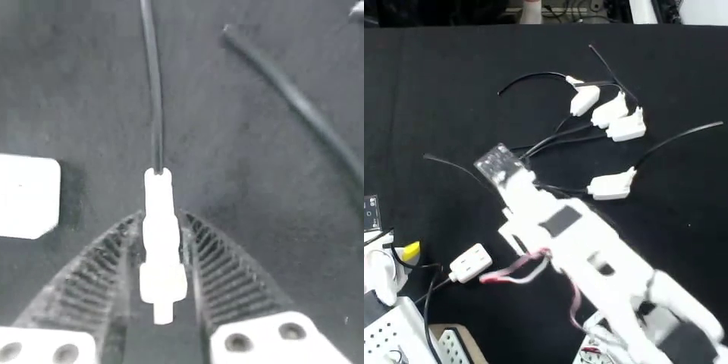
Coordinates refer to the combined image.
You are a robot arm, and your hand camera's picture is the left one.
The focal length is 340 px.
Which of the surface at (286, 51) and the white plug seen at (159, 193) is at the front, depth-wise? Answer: the white plug seen at (159, 193)
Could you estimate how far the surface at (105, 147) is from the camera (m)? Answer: about 0.153 m
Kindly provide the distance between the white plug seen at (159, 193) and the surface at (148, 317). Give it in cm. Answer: about 7.2 cm
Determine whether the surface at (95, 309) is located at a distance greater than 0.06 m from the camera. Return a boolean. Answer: true
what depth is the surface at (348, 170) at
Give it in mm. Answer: about 153 mm
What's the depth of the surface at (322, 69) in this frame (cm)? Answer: about 14.7 cm
